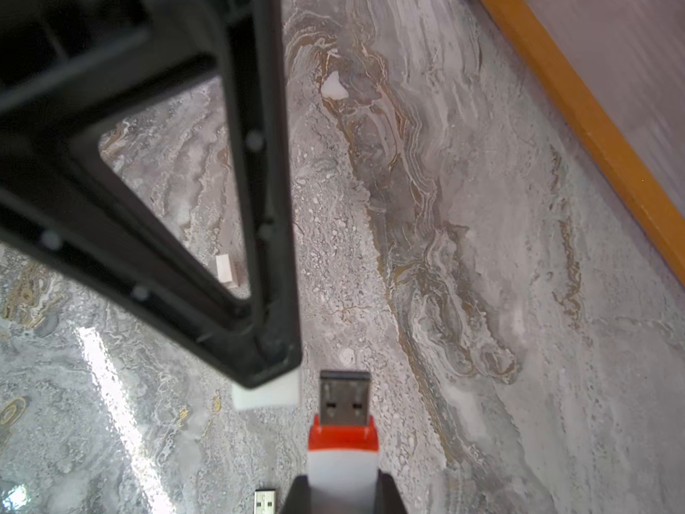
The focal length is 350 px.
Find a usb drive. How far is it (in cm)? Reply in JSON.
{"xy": [343, 448], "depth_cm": 8.4}
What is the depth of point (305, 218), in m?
0.23
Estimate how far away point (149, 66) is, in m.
0.06
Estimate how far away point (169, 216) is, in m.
0.23
